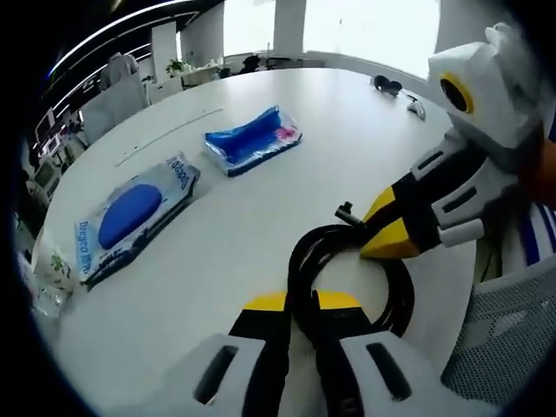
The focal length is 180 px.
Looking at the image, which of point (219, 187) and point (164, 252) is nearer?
point (164, 252)

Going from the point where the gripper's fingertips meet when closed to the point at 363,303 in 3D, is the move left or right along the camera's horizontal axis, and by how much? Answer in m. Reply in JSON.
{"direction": "right", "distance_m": 0.055}

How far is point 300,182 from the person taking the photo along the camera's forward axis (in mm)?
206

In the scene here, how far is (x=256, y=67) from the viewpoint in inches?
72.63

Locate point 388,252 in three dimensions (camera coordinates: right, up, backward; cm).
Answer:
(6.6, -2.8, -11.8)

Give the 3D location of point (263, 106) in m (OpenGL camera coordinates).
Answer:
(-0.076, 0.252, -0.376)

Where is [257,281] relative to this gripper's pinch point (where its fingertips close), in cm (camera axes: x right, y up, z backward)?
(-2.7, -0.2, -0.9)

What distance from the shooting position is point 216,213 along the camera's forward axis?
173 mm

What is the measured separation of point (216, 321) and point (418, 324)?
0.162 metres

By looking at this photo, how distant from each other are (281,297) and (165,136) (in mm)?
396

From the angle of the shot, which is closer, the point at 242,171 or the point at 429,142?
the point at 242,171

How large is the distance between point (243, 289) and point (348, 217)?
0.104m

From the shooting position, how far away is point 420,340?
0.099 meters

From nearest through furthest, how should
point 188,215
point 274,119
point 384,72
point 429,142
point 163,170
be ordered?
point 188,215 < point 163,170 < point 274,119 < point 429,142 < point 384,72

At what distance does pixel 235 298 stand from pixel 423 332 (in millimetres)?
159

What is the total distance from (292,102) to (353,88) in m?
0.416

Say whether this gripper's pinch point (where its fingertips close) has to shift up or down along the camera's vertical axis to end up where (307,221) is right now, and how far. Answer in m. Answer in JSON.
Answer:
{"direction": "up", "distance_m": 0.044}

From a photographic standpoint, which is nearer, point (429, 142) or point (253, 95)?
point (429, 142)

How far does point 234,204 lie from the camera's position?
182 millimetres

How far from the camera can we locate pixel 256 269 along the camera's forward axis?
14.0cm

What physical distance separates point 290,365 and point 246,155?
22.7cm

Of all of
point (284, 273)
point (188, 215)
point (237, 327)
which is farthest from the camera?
point (188, 215)

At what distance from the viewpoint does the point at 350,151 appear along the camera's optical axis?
10.16 inches

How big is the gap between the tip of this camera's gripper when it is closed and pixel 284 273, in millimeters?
17

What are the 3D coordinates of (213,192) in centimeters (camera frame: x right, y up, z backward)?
(-9.3, 2.4, -19.1)

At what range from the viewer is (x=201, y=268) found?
0.135m

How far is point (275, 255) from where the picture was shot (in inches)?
5.86
